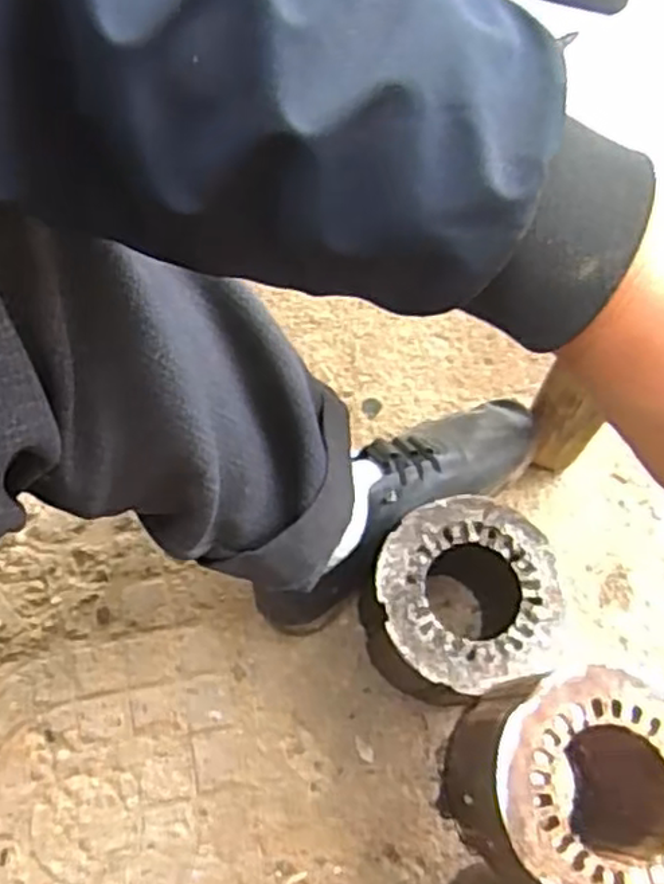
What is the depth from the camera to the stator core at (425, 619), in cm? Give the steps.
Edge pixels: (461, 496), (461, 706)
Actual span across the view ≈ 15.7 cm
Span in the image = 706 − 496 = 210 px
Focal length ≈ 820 px
Distance from the camera = focal length × actual span / span in the image = 820 × 15.7 / 210 = 61.3 cm
